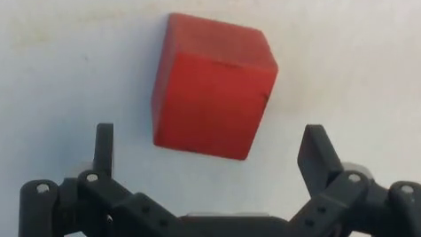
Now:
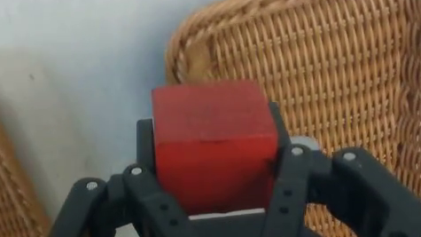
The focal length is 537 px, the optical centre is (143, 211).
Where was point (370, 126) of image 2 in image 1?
out of view
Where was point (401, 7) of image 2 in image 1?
out of view
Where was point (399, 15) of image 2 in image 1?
out of view
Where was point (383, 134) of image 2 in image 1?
out of view
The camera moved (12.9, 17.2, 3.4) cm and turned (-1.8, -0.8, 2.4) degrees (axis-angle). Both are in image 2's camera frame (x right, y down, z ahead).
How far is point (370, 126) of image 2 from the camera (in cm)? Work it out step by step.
In image 1: out of view, so can't triangulate
Estimated depth ~ 41.9 cm
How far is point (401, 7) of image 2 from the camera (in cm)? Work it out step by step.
In image 1: out of view, so can't triangulate
Estimated depth ~ 36.0 cm
